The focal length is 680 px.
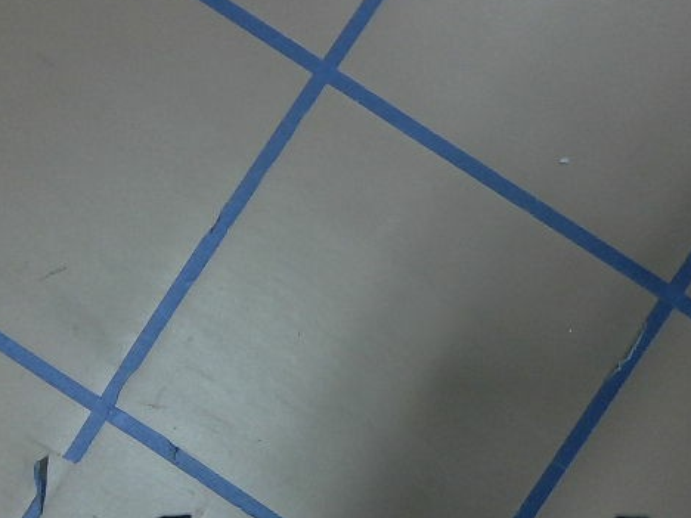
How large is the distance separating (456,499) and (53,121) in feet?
1.084

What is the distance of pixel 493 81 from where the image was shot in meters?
0.400

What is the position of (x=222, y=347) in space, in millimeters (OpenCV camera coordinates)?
(-74, 53, 407)

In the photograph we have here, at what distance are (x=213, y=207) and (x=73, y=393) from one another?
142 millimetres

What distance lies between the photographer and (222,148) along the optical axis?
0.409 meters

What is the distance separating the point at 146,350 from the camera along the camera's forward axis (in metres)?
0.410

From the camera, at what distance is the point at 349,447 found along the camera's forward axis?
0.401 meters

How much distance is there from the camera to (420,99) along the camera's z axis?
40.2 centimetres

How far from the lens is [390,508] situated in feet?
1.309

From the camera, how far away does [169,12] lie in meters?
0.413

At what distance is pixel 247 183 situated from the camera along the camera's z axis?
0.407m

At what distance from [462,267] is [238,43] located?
18.8 centimetres

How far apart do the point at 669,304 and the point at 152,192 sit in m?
0.310

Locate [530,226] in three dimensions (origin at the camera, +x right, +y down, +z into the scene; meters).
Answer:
(0.108, -0.019, 0.397)

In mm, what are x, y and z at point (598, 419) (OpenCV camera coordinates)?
(147, 93, 392)

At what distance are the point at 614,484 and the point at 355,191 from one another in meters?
0.228

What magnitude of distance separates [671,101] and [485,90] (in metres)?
0.106

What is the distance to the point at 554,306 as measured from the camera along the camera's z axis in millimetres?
395
